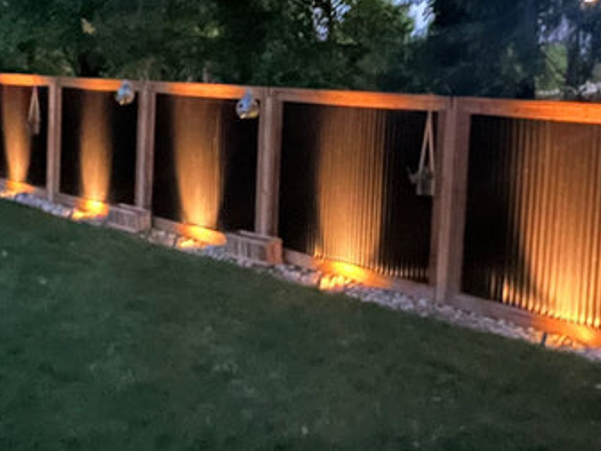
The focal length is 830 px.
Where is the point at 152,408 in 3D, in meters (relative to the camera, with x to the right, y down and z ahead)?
(-0.79, 1.00, 4.76)

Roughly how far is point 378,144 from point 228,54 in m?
9.30

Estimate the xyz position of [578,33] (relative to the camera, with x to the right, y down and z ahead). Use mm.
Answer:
(3939, -2726, 11209)

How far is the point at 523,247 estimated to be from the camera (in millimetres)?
6430

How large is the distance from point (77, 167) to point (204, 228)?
3.29 metres

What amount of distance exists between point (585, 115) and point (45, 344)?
13.6 ft

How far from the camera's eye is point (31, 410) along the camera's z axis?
4.77 m

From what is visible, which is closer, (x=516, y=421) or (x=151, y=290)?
(x=516, y=421)

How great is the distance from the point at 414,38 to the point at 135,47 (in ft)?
20.8

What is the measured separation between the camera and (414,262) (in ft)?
24.3

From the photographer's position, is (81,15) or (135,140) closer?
(135,140)

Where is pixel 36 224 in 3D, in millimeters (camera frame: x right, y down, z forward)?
(-3283, -35, 10926)

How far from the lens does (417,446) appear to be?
4.15 m

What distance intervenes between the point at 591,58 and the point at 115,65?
32.2 feet

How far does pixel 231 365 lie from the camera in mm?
5487

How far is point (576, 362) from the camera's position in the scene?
5502 mm

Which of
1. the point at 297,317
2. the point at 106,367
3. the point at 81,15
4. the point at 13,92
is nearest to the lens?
the point at 106,367

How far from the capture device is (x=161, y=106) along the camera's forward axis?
10664 mm

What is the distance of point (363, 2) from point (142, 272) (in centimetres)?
988

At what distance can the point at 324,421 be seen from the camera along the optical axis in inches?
177

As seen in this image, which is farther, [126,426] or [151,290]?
[151,290]

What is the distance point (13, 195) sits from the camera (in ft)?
45.8

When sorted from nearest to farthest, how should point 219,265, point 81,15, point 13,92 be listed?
point 219,265, point 13,92, point 81,15
